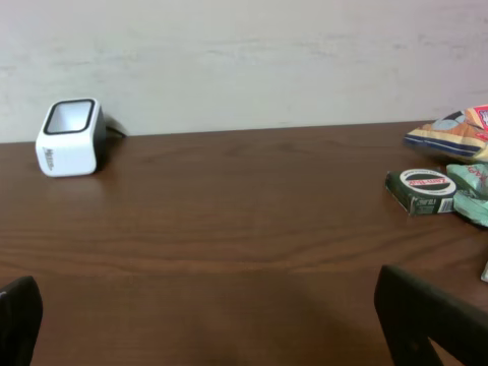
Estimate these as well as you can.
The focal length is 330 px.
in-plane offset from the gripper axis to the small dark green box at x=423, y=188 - Right by 10.0 inches, down by 3.6 inches.
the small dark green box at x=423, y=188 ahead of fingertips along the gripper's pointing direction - 10.5 inches.
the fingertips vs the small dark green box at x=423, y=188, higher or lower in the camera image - Lower.
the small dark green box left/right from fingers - Right by 10.0 inches.
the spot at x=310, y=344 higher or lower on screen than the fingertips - Lower.
